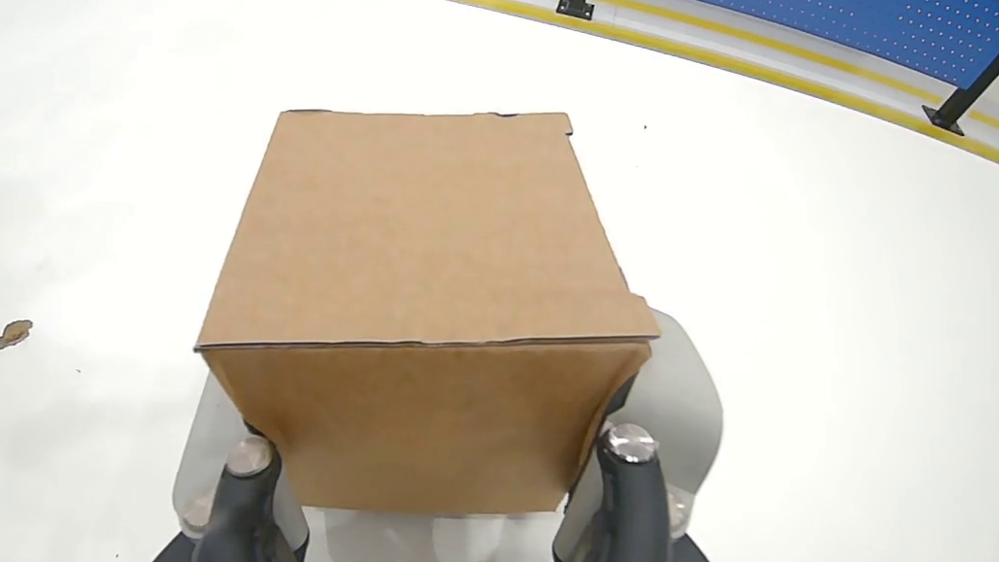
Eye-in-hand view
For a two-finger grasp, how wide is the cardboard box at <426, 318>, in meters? 0.078 meters
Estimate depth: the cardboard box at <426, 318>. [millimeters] 82 millimeters
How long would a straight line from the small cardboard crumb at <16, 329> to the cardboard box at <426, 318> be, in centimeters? 19.9 centimeters
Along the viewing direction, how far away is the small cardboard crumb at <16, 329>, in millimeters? 182 millimeters
